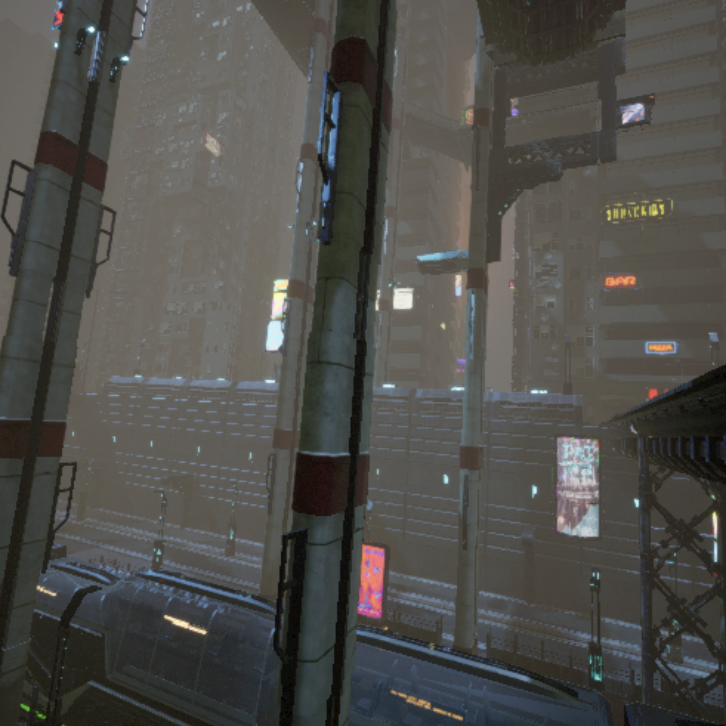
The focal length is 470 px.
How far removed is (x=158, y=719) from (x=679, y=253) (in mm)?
46966

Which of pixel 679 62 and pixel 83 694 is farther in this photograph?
pixel 679 62

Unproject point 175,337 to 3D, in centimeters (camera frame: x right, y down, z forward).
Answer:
(-2735, -370, 6710)

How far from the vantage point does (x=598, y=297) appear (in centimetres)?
4564

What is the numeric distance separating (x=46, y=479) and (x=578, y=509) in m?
31.0

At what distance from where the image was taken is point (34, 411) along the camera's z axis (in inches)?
547

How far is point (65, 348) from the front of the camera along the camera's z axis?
14.8 m

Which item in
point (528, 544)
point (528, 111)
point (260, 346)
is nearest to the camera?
point (528, 544)

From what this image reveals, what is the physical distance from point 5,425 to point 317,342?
10297 mm

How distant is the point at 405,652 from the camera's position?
42.6 ft

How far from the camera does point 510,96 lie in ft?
95.2

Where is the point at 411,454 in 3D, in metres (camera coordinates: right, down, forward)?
(3.69, 7.07, 37.23)

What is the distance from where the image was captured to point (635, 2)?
4526 cm

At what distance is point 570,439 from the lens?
109 feet

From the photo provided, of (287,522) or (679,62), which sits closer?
(287,522)

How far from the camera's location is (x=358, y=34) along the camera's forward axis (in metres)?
10.2

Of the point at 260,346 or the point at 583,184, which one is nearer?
the point at 583,184

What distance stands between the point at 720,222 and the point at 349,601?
160 ft

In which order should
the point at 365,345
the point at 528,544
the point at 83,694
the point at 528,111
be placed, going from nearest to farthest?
1. the point at 365,345
2. the point at 83,694
3. the point at 528,544
4. the point at 528,111

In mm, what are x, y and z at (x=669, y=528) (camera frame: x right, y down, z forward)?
(12411, 6719, 20230)

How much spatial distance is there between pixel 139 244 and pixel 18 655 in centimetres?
6601

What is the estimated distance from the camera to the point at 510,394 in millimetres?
36070

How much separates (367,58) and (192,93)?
7763cm
